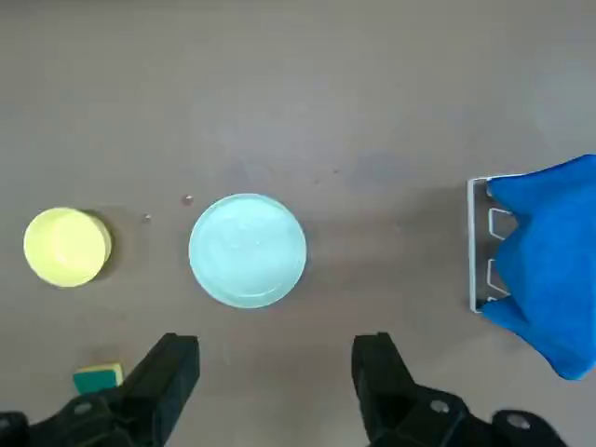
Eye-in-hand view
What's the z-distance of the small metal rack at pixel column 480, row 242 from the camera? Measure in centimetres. 59.4 centimetres.
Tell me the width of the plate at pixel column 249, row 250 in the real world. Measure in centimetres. 18.5 centimetres.
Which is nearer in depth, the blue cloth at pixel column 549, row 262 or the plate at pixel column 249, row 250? The blue cloth.
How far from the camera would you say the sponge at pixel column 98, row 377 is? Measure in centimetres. 58.5 centimetres.
